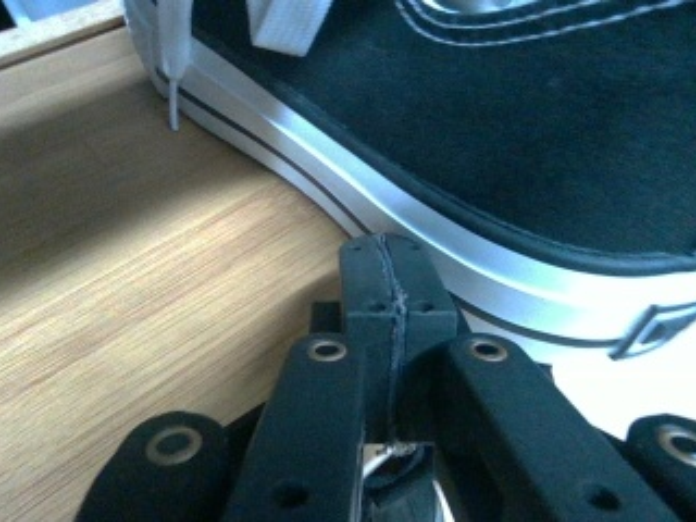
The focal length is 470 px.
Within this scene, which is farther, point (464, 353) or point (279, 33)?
point (279, 33)

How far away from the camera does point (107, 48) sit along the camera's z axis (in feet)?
0.633

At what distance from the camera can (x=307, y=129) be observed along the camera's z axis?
117mm

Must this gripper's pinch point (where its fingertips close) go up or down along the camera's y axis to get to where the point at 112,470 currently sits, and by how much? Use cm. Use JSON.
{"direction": "down", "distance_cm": 1.6}

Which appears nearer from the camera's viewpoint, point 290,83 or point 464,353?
point 464,353

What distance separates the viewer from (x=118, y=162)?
0.151 meters

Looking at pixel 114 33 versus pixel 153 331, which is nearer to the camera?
pixel 153 331

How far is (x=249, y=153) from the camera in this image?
146mm

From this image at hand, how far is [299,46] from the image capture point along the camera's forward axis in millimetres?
112

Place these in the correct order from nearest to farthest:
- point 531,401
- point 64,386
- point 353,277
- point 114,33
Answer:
1. point 531,401
2. point 353,277
3. point 64,386
4. point 114,33

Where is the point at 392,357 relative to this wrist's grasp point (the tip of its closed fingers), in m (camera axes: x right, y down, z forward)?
(0.001, 0.008, -0.037)

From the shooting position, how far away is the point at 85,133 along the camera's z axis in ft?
0.525

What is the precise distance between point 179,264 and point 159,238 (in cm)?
1.2

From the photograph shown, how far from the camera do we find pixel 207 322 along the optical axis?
4.57 inches

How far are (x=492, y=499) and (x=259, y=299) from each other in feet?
0.246

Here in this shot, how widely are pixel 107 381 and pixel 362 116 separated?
8.5 centimetres

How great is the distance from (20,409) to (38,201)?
0.068 metres

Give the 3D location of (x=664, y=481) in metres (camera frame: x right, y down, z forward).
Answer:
(0.035, 0.025, 0.054)

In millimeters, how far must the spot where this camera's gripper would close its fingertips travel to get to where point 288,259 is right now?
27

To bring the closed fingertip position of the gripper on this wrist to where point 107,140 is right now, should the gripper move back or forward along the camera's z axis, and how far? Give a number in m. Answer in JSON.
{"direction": "forward", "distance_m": 0.044}

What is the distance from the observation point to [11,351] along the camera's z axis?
0.112 meters

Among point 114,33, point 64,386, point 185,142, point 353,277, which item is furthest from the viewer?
point 114,33

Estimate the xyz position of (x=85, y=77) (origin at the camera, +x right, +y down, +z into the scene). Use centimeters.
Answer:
(-10.3, -7.2, 18.1)

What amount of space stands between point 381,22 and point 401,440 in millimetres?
85

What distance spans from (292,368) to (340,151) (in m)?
0.062

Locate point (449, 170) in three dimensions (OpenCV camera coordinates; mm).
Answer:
(21, -19, 98)

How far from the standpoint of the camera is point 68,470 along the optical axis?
9.5 centimetres
